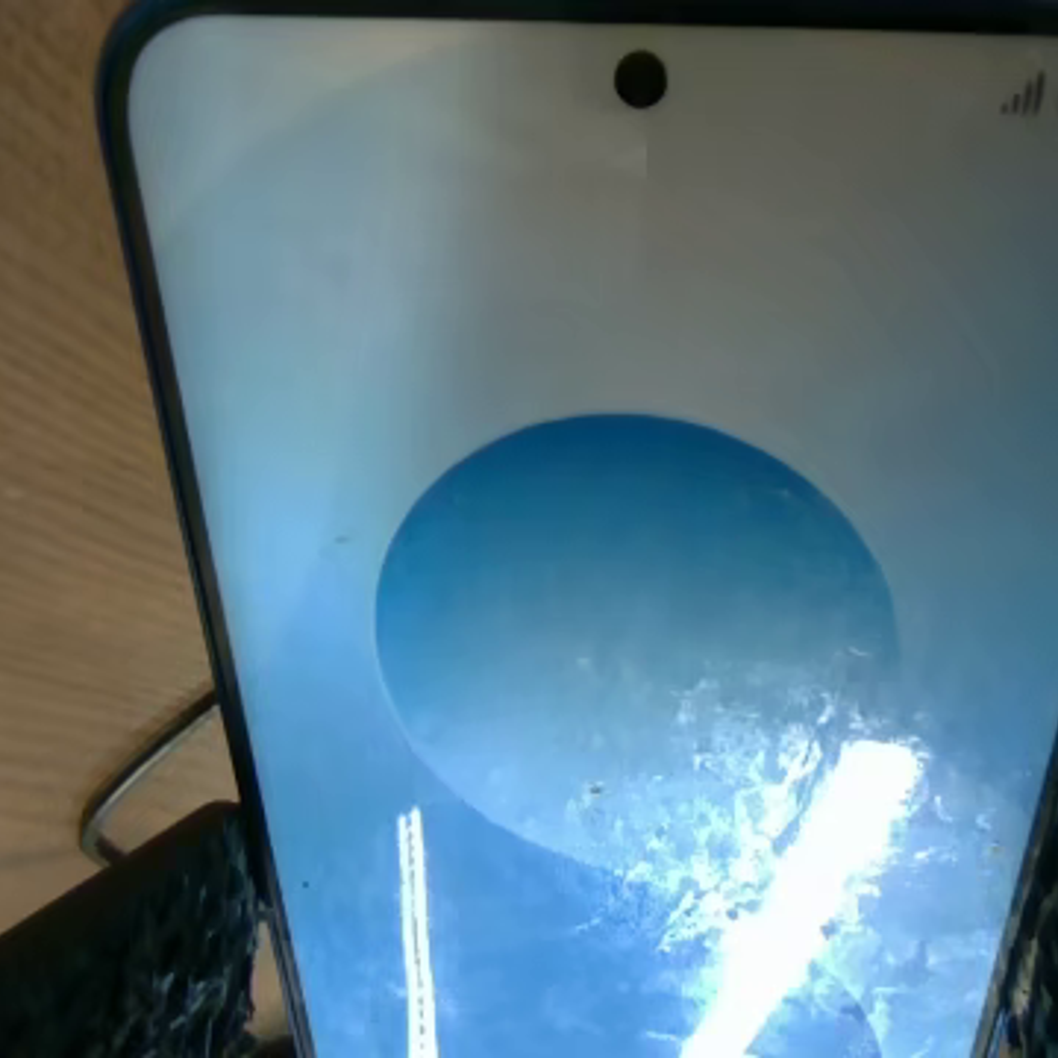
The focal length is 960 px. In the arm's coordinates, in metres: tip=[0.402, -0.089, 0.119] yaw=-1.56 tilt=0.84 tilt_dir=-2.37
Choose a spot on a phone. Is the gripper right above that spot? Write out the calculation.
Phone: pixel (668, 304)
Where the gripper would land: (645, 866)
Gap right in the picture ≈ 0.017 m
Gap up in the picture ≈ 0.052 m
Picture right, in the arm's axes = (cos(yaw), sin(yaw)) = (cos(-1.56), sin(-1.56)) = (0.011, -1.000)
Picture up, in the arm's axes = (-sin(yaw), cos(yaw)) = (1.000, 0.011)
Move = gap right × picture right + gap up × picture up = 0.017 × (0.011, -1.000) + 0.052 × (1.000, 0.011) = (0.052, -0.016) m
Target = tip + move = (0.402, -0.089) + (0.052, -0.016) = (0.454, -0.105) m
Length of the move = √(0.052² + (-0.016)²) = 0.054 m
Lined up (within 0.02 m)? 0.054 ≥ 0.02, so no
